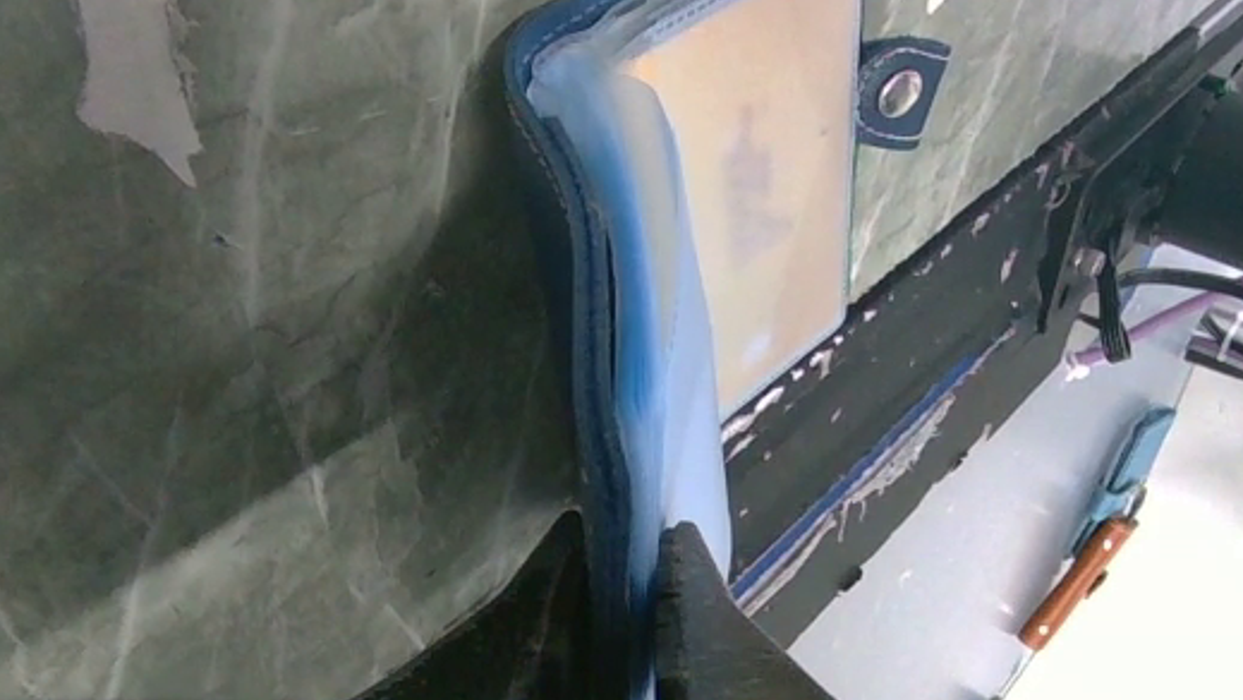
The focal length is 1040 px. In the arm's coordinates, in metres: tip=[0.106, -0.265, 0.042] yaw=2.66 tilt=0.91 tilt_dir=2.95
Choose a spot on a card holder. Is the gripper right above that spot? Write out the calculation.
Card holder: pixel (683, 68)
Spot straight below the gripper: (455, 423)
Gap right in the image ≈ 0.050 m
Gap up in the image ≈ 0.047 m
Image right, in the arm's axes = (cos(yaw), sin(yaw)) = (cos(2.66), sin(2.66)) = (-0.886, 0.463)
Image up, in the arm's axes = (-sin(yaw), cos(yaw)) = (-0.463, -0.886)
Move = gap right × image right + gap up × image up = 0.050 × (-0.886, 0.463) + 0.047 × (-0.463, -0.886) = (-0.066, -0.018) m
New position = tip + move = (0.106, -0.265) + (-0.066, -0.018) = (0.040, -0.283) m
Distance to move = √((-0.066)² + (-0.018)²) = 0.068 m
Lined up (within 0.02 m)? 0.068 ≥ 0.02, so no
